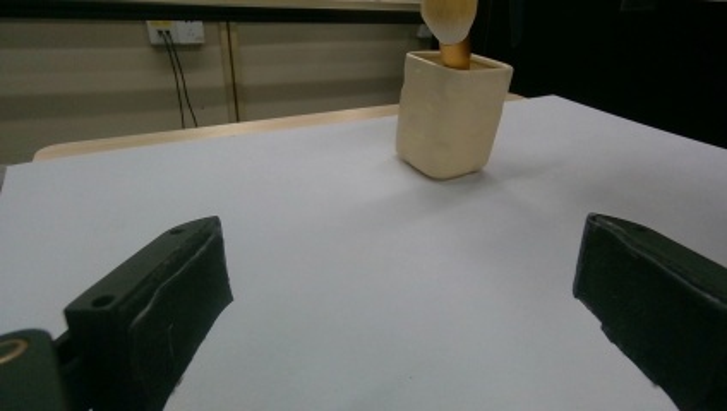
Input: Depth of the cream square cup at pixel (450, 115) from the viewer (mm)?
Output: 332 mm
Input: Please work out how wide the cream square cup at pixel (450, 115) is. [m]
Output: 0.094 m
